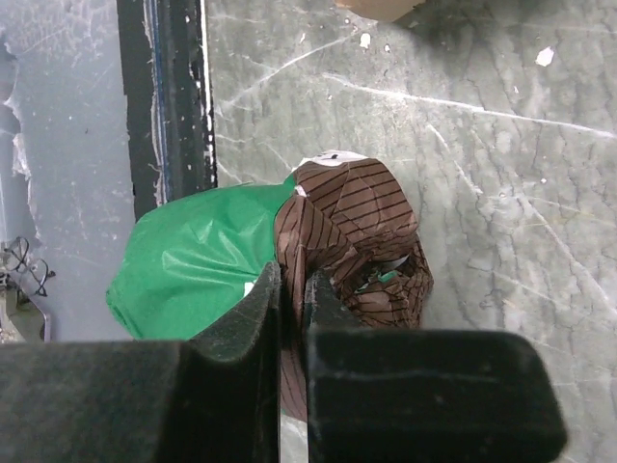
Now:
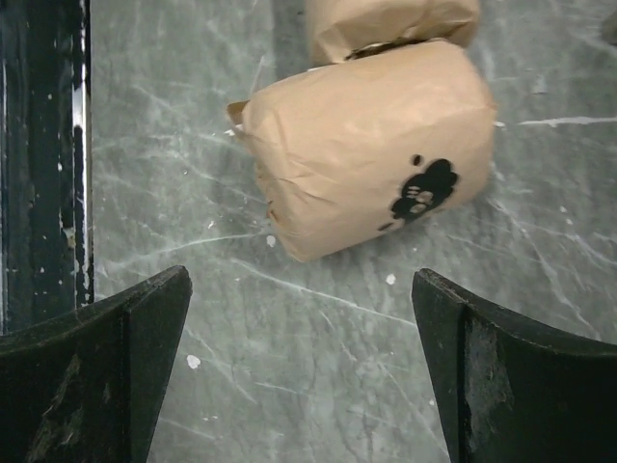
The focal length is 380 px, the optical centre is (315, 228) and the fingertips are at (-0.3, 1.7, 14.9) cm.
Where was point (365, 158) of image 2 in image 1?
out of view
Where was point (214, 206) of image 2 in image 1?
[305, 16]
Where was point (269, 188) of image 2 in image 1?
out of view
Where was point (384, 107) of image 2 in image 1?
out of view
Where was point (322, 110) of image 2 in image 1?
out of view
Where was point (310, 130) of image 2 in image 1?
out of view
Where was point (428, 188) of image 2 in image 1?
out of view
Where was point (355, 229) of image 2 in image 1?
out of view
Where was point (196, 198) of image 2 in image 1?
[288, 11]
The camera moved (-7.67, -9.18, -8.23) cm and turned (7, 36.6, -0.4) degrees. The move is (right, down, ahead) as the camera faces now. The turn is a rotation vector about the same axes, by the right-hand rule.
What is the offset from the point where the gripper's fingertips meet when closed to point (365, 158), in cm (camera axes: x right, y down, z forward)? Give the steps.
Same point in image 1: out of view, so can't triangulate
Depth ≈ 18.0 cm
Right of the camera = (x - centre x) * depth / focal length = (365 - 315) * 18.0 / 380 = 2.4 cm
Down from the camera = (y - centre y) * depth / focal length = (158 - 228) * 18.0 / 380 = -3.3 cm
Offset = (right, down, depth) - fingertips = (2.4, -3.3, 18.0) - (-0.3, 1.7, 14.9) = (2.7, -5.0, 3.1) cm
Would closing now pinch that exact spot? no
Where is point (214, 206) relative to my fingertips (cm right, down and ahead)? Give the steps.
Same point in image 1: (305, 16)
Lens distortion: small
Corrected for the turn = (305, 16) rotated by (-7, -36.6, 0.4) degrees = (30, 29)
Disparity in x = 30 - 214 = -184 px
Pixels from centre = 30 - 315 = -285 px
Depth = (focal length * move right - pixels from centre * move ahead) / disparity = (380 * (-7.67) - (-285) * (-8.23)) / (-184) = (-2914.6 - 2345.55) / (-184) = -5260.15 / (-184) = 28.6 cm
Right of the camera = (x - centre x) * depth / focal length = (214 - 315) * 28.6 / 380 = -7.6 cm
Down from the camera = (y - centre y) * depth / focal length = (206 - 228) * 28.6 / 380 = -1.7 cm
Offset = (right, down, depth) - fingertips = (-7.6, -1.7, 28.6) - (-0.3, 1.7, 14.9) = (-7.3, -3.4, 13.7) cm
Would closing now pinch that exact spot? no
